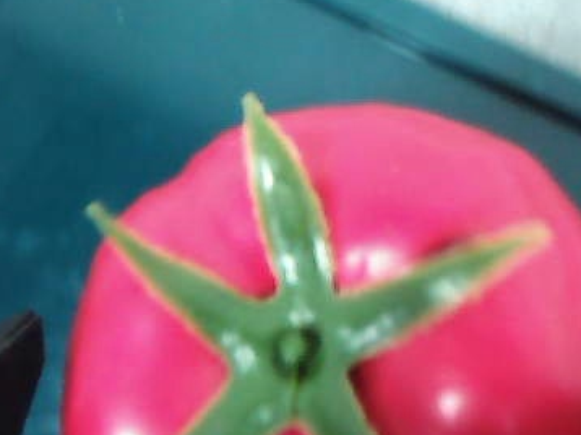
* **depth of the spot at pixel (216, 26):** 6.7 inches.
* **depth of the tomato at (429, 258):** 3.3 inches.
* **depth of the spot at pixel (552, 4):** 6.5 inches.
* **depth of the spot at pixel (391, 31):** 6.4 inches.
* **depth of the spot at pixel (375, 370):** 3.2 inches.
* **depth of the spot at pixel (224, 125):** 6.4 inches.
